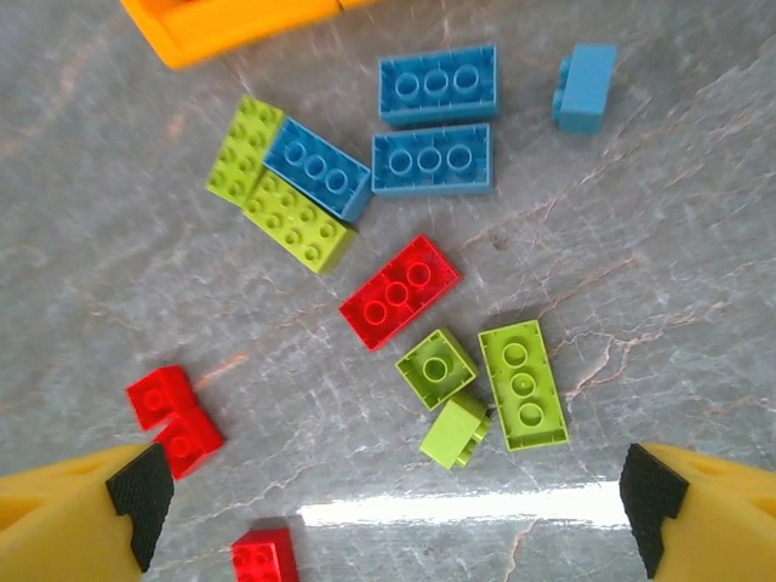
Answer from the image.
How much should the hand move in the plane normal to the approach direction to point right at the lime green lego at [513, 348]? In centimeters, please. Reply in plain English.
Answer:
The alignment correction needed for the lime green lego at [513, 348] in the gripper's own frame is 6 centimeters to the right and 7 centimeters down.
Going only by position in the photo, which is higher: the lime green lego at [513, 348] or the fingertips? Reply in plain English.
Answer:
The lime green lego at [513, 348] is higher in the photo.
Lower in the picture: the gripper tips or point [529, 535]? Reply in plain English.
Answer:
In the picture, point [529, 535] appears lower than the gripper tips.
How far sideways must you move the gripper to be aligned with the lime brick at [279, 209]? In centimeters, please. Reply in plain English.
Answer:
Measured left/right from the fingertips, the lime brick at [279, 209] sits 7 centimeters to the left.
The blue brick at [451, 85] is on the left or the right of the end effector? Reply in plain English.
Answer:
The blue brick at [451, 85] lies to the gripper's right.
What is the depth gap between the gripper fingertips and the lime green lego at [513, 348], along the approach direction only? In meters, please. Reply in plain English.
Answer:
To be level with the lime green lego at [513, 348], the gripper must still advance 0.14 meters.
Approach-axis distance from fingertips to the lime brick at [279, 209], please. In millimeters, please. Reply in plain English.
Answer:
The gripper's remaining advance to be level with the lime brick at [279, 209] is 206 millimeters.
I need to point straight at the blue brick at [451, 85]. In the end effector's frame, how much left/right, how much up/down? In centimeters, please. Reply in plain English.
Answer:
Aligning the claw with the blue brick at [451, 85] in gripper coordinates takes 3 centimeters to the right and 6 centimeters up.
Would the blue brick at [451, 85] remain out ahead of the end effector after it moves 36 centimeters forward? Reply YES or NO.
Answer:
NO.
